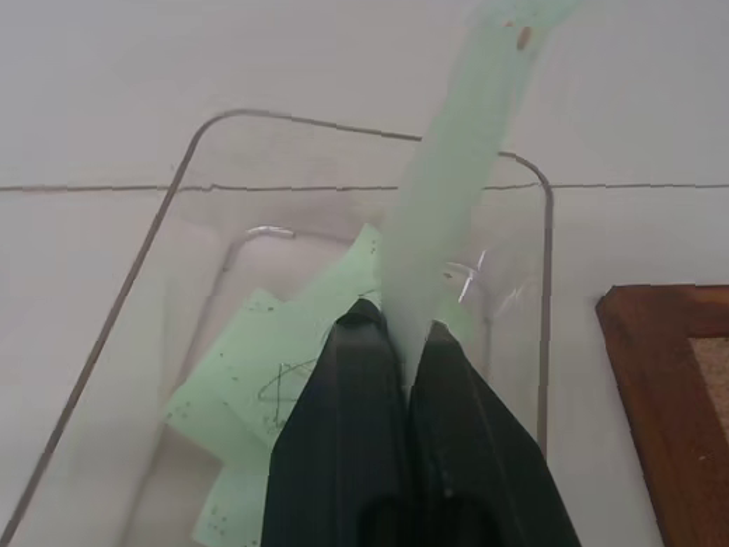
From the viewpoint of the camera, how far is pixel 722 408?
173 mm

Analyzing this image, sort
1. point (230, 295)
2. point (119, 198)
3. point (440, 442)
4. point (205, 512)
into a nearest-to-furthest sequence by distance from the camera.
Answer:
point (440, 442), point (205, 512), point (230, 295), point (119, 198)

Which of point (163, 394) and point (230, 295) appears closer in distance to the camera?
point (163, 394)

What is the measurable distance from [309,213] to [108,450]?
11.0 centimetres

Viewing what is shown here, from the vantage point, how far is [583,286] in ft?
0.659

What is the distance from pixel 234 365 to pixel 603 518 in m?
0.117

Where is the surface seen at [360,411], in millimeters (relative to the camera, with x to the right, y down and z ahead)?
(0, 16, 66)

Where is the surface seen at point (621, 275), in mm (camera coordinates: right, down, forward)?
(93, 1, 204)

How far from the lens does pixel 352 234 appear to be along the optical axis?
0.213m

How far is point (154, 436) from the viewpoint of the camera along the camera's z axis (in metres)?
0.161

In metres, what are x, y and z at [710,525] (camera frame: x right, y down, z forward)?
(0.094, 0.069, 0.154)

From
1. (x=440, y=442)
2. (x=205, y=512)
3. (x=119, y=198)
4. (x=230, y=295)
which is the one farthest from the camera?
(x=119, y=198)

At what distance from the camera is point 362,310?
0.285 ft

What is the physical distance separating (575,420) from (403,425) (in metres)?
0.126

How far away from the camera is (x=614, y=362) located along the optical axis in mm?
179

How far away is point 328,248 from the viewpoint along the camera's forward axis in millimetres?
208

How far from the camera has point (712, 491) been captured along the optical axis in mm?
158

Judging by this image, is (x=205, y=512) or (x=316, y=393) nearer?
(x=316, y=393)

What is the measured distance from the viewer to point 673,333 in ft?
0.607

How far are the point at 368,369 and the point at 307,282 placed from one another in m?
0.127

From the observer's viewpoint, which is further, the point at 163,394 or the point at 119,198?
the point at 119,198
